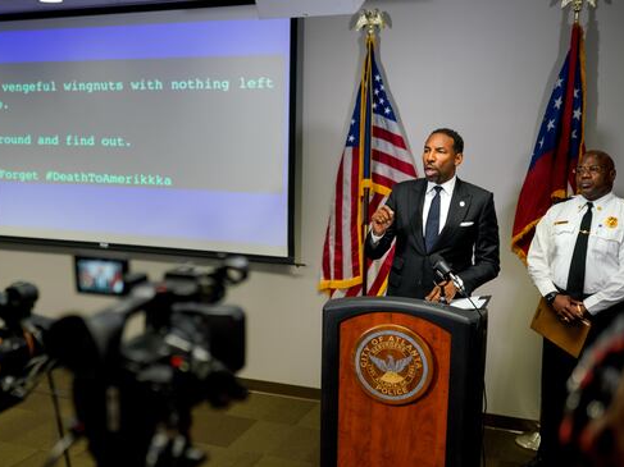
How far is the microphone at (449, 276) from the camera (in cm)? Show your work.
Edges: (433, 260), (463, 296)
True size across the view ≈ 16.9 cm
Apparent size = √((463 - 433)² + (296 - 260)²) = 47 px
Focal length ≈ 730 px
Depth = focal length × true size / apparent size = 730 × 16.9 / 47 = 262.5 cm
